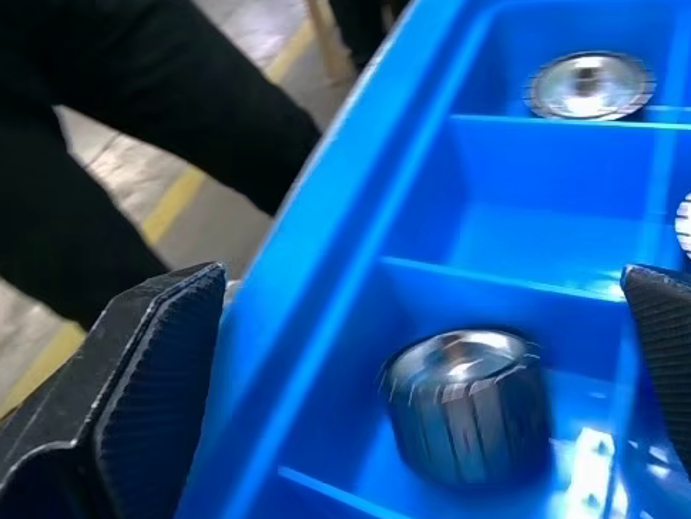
Input: Estimate the depth separation of the surface at <489, 39> relative to the surface at <315, 177>.
Output: 3 cm
Input: 4.7 cm: is the surface at <643, 368> farther than that from the camera?
Output: yes
Input: Compute the depth of the surface at <487, 328> in camera coordinates.
Output: 12 cm
Input: What's the front-to-back distance from the surface at <124, 325> to the surface at <274, 419>, relative to the camera?
Output: 3 cm
Input: Where along the depth axis is the surface at <191, 488>, counting from the camera?
Output: 9 cm
